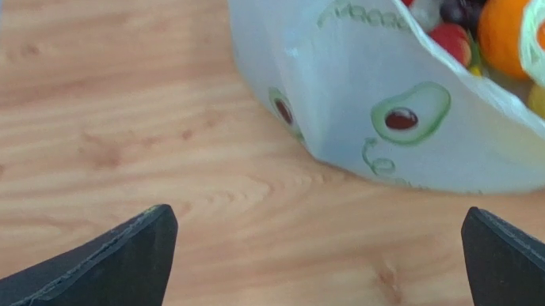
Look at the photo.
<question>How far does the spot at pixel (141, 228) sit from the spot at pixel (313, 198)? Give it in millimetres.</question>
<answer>300 mm</answer>
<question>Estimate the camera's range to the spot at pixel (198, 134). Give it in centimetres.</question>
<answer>I'd say 45.4 cm.</answer>
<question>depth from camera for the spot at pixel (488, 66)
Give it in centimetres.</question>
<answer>Its depth is about 42.0 cm.</answer>
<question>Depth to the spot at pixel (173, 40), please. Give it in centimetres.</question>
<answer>49.9 cm or so.</answer>
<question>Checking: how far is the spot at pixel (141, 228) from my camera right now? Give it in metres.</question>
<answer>It's 0.126 m away.</answer>
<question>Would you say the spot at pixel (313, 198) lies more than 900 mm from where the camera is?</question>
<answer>Nope</answer>
